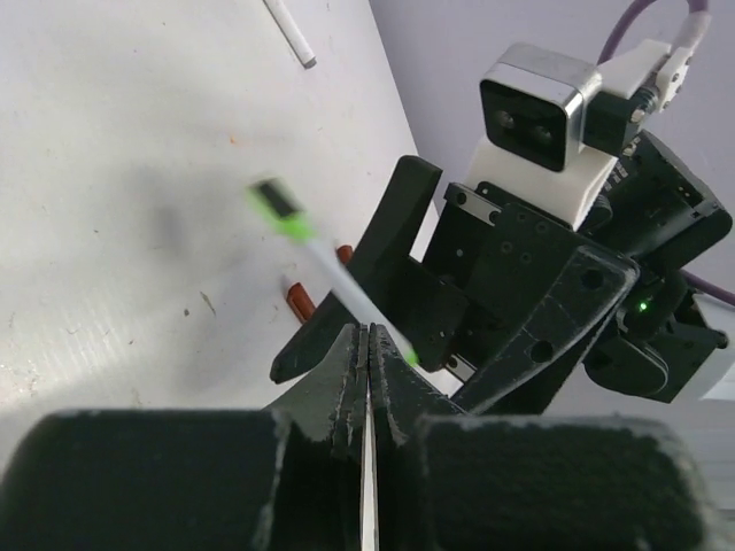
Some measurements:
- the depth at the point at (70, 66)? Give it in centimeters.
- The camera is 21.0cm from the point at (70, 66).
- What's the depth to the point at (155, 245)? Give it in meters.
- Its depth is about 0.227m.
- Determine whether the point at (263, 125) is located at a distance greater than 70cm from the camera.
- No.
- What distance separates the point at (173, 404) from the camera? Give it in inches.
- About 8.4in.
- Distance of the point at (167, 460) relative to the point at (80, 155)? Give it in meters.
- Best guess: 0.219m.
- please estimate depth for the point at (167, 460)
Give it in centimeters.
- Looks like 3.2cm.
